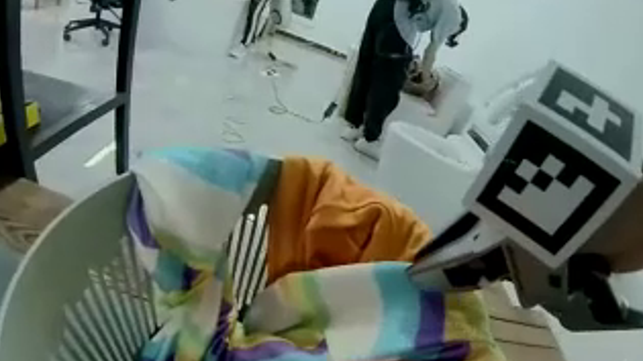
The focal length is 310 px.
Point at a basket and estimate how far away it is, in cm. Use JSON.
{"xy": [76, 321], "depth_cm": 18.8}
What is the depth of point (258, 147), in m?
1.604
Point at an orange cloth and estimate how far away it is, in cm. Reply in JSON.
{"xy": [325, 219], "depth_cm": 32.2}
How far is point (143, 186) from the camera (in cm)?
22.3
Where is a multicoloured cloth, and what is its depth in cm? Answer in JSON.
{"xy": [184, 196], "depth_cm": 24.6}
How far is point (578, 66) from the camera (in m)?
1.244
